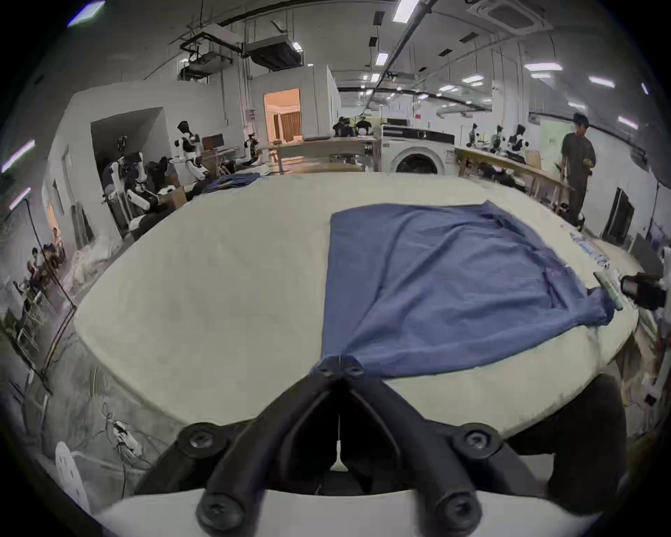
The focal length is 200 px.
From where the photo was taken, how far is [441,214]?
460 mm

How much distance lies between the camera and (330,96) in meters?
4.653

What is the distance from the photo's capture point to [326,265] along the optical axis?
0.333m

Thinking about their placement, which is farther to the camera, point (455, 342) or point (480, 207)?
point (480, 207)

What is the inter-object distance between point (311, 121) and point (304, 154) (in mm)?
4918

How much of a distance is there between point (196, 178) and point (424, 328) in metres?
4.164

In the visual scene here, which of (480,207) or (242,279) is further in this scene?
(480,207)

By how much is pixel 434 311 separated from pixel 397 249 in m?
0.143

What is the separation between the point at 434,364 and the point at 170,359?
1.103ft

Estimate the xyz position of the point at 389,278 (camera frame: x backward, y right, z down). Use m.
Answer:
(-0.296, 0.081, 0.014)

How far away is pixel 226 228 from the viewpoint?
1.565 ft

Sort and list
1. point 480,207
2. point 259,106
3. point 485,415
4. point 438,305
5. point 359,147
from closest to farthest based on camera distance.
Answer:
point 485,415
point 438,305
point 480,207
point 359,147
point 259,106

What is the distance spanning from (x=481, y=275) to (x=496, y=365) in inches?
6.42

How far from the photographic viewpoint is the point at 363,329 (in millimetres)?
229

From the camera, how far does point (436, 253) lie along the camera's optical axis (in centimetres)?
32.5

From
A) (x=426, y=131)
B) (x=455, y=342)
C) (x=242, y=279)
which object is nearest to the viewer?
(x=455, y=342)

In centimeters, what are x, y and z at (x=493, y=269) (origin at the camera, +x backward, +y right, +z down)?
(-29.5, 29.2, 0.0)

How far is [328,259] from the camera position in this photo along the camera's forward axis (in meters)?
0.345

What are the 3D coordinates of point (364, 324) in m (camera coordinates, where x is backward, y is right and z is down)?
(-0.234, 0.035, 0.068)

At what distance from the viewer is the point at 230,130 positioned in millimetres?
4313

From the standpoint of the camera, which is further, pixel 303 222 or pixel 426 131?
pixel 426 131

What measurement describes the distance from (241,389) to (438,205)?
66.3 centimetres

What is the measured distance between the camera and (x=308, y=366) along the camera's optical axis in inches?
7.81
